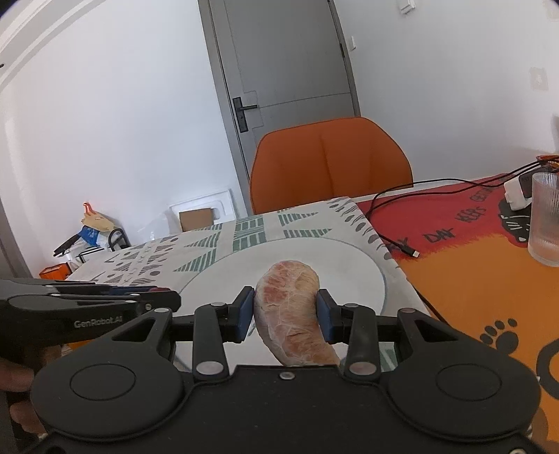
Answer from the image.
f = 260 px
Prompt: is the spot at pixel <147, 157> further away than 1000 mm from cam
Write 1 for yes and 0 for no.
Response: 1

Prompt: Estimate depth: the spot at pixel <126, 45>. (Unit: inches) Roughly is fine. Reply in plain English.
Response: The camera sees the spot at pixel <126, 45> at a depth of 49 in.

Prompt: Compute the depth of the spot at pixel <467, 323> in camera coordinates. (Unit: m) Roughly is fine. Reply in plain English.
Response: The spot at pixel <467, 323> sits 0.19 m from the camera.

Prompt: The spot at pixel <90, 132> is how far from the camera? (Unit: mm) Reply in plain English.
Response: The spot at pixel <90, 132> sits 1453 mm from the camera.

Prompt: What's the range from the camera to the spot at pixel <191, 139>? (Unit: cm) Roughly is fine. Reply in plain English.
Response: Along the camera's viewing axis, the spot at pixel <191, 139> is 158 cm out.

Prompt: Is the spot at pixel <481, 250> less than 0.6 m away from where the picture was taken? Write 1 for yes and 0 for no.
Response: 1

